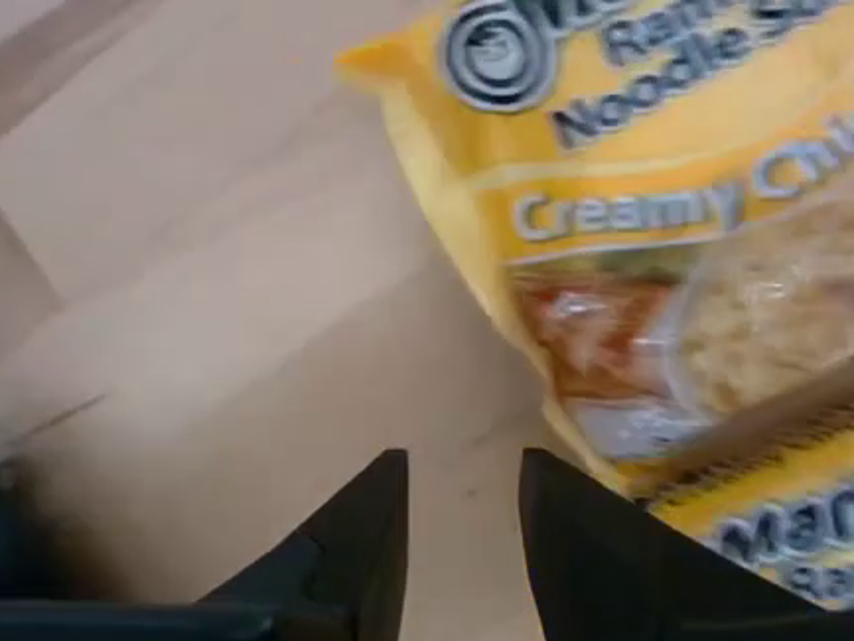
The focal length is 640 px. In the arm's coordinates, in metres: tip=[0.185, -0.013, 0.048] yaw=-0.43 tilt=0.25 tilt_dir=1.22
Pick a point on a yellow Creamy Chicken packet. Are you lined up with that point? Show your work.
Yellow Creamy Chicken packet: at (718, 174)
Going straight down, the gripper lands at: (446, 410)
Error right in the picture ≈ 0.051 m
Error up in the picture ≈ 0.053 m
Picture right, in the arm's axes = (cos(yaw), sin(yaw)) = (cos(-0.43), sin(-0.43)) = (0.909, -0.417)
Picture up, in the arm's axes = (-sin(yaw), cos(yaw)) = (0.417, 0.909)
Move = error right · picture right + error up · picture up = 0.051 · (0.909, -0.417) + 0.053 · (0.417, 0.909) = (0.068, 0.027) m
Goal = tip + move = (0.185, -0.013) + (0.068, 0.027) = (0.253, 0.014) m
Distance to move = √(0.068² + 0.027²) = 0.073 m
Lined up (within 0.02 m)? 0.073 ≥ 0.02, so no
